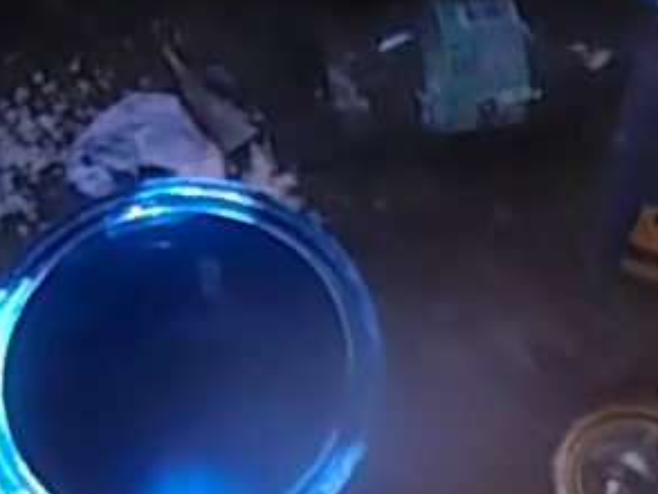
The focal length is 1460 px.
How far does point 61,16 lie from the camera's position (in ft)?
2.99

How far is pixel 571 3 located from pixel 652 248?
161 mm

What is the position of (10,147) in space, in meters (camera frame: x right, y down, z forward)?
(-0.188, -0.060, 0.879)

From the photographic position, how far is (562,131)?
84.5 centimetres

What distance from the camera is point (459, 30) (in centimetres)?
81.0

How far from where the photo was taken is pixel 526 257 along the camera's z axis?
0.85m

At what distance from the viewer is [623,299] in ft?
2.77

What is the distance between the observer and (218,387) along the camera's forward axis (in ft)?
2.61

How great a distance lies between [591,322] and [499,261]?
0.06 metres

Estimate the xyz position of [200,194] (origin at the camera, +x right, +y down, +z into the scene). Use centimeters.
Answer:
(-5.5, -2.3, 63.9)

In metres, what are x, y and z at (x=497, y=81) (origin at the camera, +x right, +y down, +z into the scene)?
(0.094, -0.092, 0.807)

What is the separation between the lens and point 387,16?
32.57 inches

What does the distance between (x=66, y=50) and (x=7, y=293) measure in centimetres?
31.5

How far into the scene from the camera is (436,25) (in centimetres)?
82.5

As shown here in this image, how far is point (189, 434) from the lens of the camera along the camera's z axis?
0.79 meters
